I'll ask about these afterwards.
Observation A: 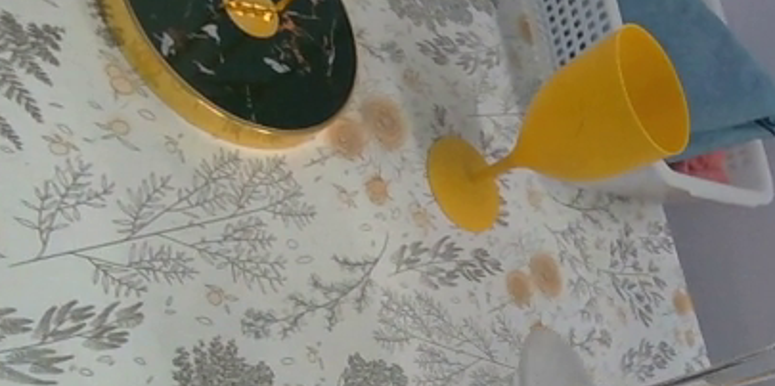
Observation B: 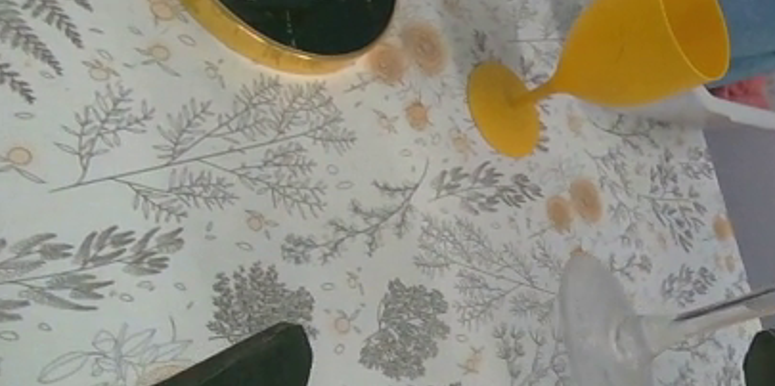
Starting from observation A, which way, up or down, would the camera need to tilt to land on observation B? down
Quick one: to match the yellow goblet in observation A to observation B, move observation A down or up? up
